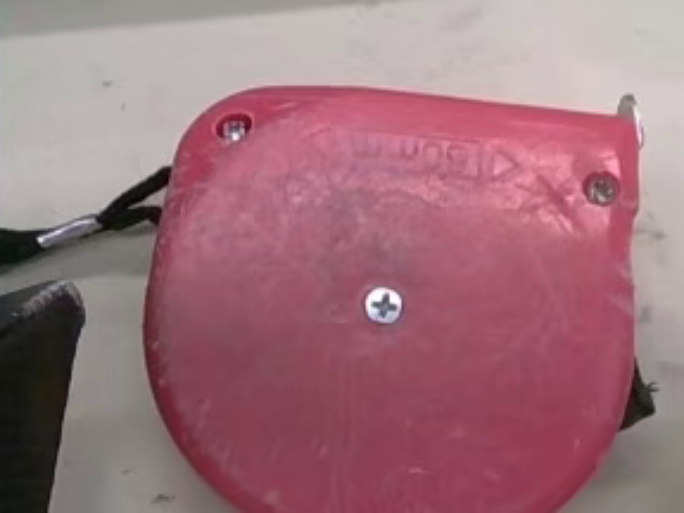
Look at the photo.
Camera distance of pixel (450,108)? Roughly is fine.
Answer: 11 centimetres
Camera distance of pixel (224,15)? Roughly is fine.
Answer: 13 centimetres
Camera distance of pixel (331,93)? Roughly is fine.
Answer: 11 centimetres
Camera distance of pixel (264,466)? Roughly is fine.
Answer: 10 centimetres
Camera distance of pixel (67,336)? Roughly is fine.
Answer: 10 centimetres
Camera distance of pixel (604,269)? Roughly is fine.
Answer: 10 centimetres
